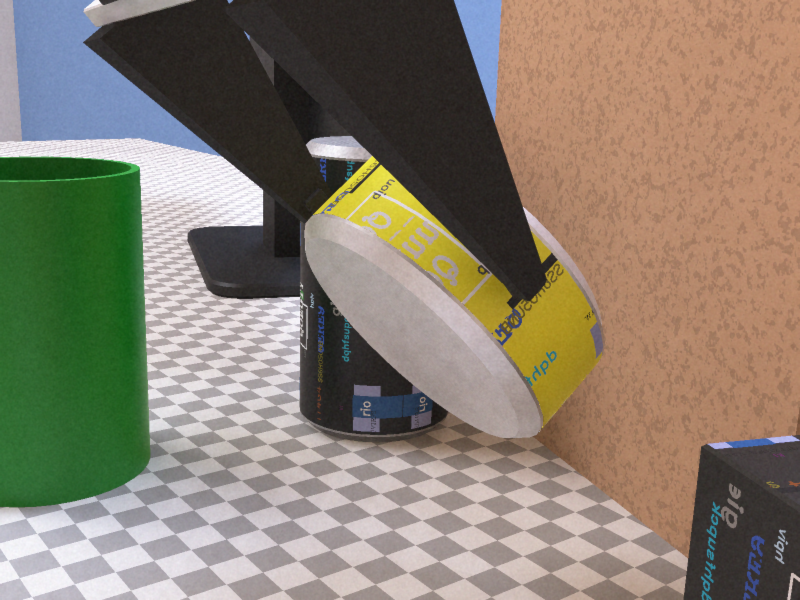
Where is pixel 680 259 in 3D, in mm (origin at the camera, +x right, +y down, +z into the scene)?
(91, -13, 309)

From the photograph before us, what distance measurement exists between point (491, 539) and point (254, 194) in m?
0.812

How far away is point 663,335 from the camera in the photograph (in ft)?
1.049

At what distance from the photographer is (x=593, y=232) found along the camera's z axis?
35.7 cm

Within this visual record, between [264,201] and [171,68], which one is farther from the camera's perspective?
[264,201]

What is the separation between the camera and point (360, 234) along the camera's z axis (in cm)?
23.2

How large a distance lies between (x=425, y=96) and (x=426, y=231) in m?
0.049

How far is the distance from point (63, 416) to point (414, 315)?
0.156 m

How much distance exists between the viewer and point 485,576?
29.9 cm

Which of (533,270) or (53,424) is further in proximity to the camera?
(53,424)

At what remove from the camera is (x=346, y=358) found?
1.277 feet

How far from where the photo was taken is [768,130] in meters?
0.268

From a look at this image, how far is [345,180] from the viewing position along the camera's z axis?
372mm

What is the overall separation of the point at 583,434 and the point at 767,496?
191 millimetres

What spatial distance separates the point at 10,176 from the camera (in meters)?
0.373

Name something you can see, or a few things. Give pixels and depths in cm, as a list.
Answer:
- can (453, 307): 22.2 cm

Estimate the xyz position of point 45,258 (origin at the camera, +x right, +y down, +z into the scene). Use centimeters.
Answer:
(-11.7, -1.4, 31.6)

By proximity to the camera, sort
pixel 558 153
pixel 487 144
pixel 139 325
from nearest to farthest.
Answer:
pixel 487 144 < pixel 139 325 < pixel 558 153
